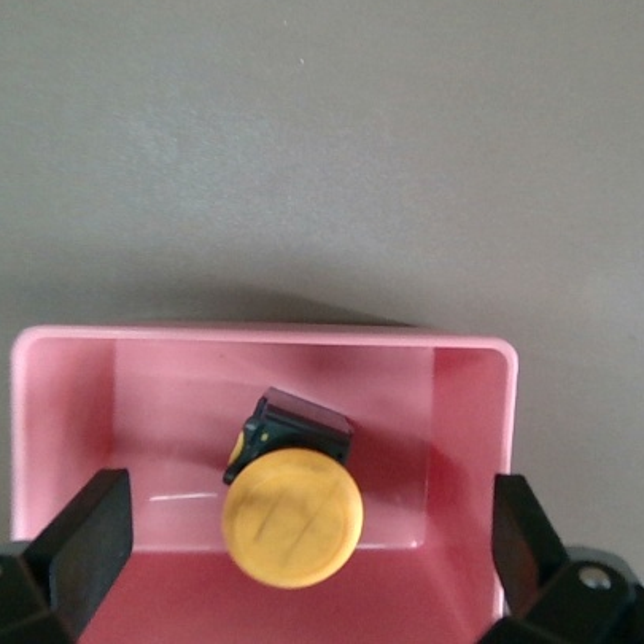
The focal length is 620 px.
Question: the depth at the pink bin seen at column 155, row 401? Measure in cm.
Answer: 24.1 cm

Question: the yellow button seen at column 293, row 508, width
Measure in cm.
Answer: 3.8 cm

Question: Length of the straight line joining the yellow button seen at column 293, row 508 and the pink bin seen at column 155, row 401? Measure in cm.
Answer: 9.7 cm

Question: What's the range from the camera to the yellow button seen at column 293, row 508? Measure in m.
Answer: 0.167 m

